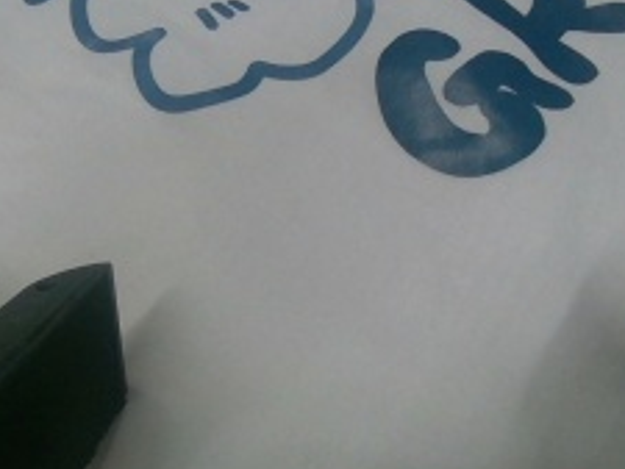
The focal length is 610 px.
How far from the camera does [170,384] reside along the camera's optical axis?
0.092m

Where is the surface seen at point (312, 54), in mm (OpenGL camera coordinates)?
(0, 42, -141)

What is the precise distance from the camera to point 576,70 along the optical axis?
0.134 m

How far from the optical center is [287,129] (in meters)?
0.119

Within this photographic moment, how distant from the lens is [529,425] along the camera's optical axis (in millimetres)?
86

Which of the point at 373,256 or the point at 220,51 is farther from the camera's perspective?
the point at 220,51

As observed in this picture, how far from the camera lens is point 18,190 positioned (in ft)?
0.361

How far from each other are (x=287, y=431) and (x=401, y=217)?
0.041 m

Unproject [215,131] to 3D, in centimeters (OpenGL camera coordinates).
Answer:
(-1.9, 2.0, -11.9)

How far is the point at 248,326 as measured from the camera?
0.314ft

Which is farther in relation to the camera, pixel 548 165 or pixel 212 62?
pixel 212 62

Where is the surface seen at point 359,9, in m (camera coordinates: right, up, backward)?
(0.011, 0.054, -0.146)

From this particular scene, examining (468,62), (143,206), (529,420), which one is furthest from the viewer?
(468,62)

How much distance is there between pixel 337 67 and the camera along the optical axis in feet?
0.455

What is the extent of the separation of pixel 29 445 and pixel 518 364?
0.068 m

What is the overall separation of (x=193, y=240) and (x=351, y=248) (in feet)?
0.089

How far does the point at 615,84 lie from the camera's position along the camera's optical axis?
0.134m

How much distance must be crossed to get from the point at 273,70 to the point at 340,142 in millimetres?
33

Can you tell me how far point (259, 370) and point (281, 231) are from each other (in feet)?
0.081

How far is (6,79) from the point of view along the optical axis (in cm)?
13.0

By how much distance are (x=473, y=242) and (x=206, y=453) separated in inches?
2.14

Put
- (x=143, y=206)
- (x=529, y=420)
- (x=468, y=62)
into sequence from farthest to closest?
(x=468, y=62), (x=143, y=206), (x=529, y=420)

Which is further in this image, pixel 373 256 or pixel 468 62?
pixel 468 62
